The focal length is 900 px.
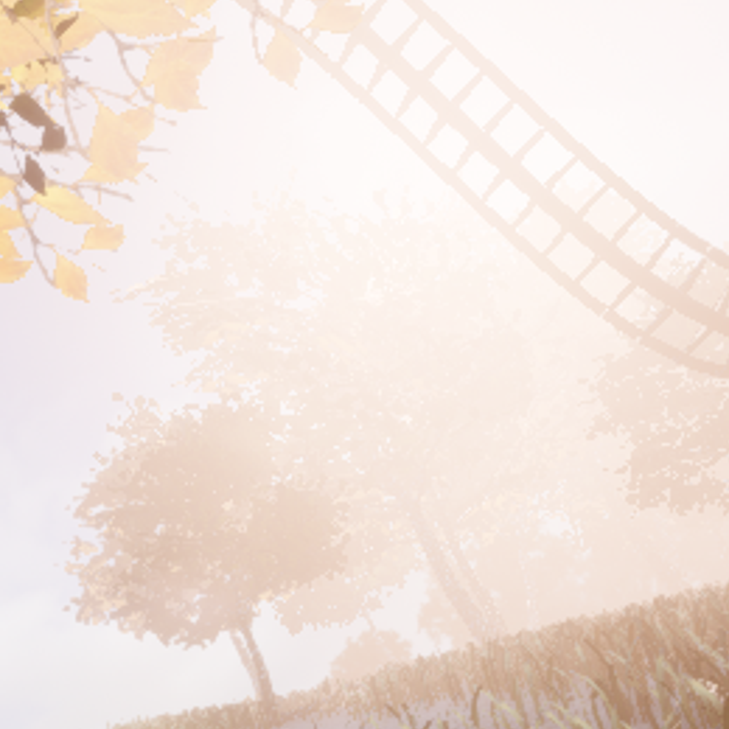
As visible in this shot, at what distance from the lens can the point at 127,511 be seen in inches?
1240

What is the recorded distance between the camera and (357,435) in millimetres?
45269

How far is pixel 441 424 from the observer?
40.1 meters

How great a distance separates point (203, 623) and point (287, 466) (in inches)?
396

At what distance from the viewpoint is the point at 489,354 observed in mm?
40484

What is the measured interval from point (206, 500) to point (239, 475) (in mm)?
1939

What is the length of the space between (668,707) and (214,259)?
37.3 meters

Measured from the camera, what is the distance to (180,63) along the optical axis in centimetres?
499

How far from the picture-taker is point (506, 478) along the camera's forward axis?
5296cm

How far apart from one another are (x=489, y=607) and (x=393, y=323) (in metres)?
18.5

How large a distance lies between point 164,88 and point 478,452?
4595 cm

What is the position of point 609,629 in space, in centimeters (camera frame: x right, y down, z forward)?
(451, 511, 1724)

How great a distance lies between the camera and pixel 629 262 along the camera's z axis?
1990 cm

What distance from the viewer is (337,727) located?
22.1m

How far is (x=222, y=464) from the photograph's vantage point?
3279 cm

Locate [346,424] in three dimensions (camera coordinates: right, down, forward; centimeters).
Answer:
(-107, 296, 4101)

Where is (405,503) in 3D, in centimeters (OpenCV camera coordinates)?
(172, 695, 4364)
